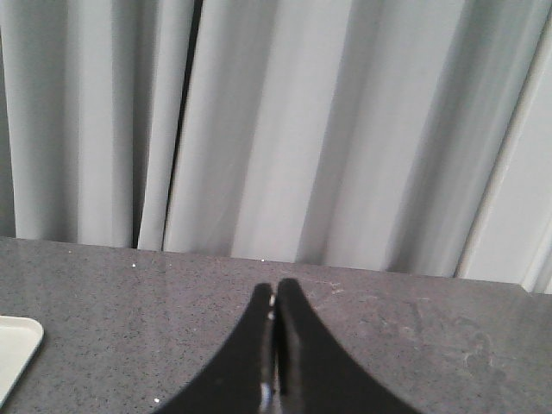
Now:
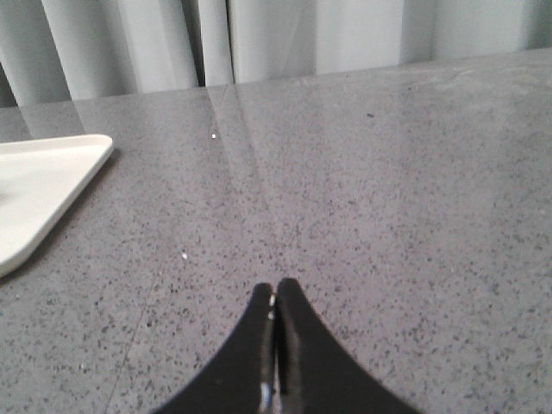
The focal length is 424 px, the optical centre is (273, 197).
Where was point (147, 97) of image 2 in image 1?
[84, 248]
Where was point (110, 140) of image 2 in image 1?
[41, 327]
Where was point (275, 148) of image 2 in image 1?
[171, 359]
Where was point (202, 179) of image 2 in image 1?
[106, 390]
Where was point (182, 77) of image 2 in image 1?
[118, 235]
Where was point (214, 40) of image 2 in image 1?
[152, 216]
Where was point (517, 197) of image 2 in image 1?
out of view
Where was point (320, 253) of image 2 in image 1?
out of view
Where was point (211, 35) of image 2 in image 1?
[151, 212]
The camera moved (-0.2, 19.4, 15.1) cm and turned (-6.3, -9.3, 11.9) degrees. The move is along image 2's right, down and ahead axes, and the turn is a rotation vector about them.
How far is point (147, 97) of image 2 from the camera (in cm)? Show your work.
In image 1: (84, 248)
Lens distortion: small
Without the rotation = (84, 248) rotated by (6.3, 9.3, -11.9) degrees = (171, 228)
Disparity in y = 228 − 97 = 131 px
Pixels from centre = 228 − 197 = 31 px
Depth = (focal length × move down − pixels from centre × move ahead) / disparity = (424 × 19.4 − 31 × 15.1) / 131 = (8225.6 − 468.1) / 131 = 7757.5 / 131 = 59.2 cm
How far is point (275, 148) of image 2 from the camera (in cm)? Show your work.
In image 1: (171, 359)
Lens distortion: small
Without the rotation = (171, 359) rotated by (6.3, 9.3, -11.9) degrees = (272, 315)
Disparity in y = 315 − 148 = 167 px
Pixels from centre = 315 − 197 = 118 px
Depth = (focal length × move down − pixels from centre × move ahead) / disparity = (424 × 19.4 − 118 × 15.1) / 167 = (8225.6 − 1781.8) / 167 = 6443.8 / 167 = 38.6 cm
